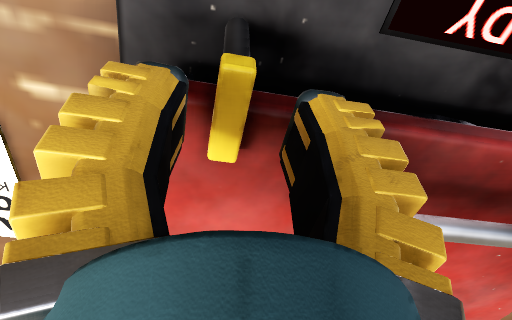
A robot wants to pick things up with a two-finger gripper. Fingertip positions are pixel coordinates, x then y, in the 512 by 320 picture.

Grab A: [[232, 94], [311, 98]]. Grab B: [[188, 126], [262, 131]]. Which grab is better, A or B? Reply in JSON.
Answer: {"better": "B", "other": "finger_hits_object"}

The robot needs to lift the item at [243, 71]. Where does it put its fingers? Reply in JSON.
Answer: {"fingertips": [[187, 99], [270, 112]]}

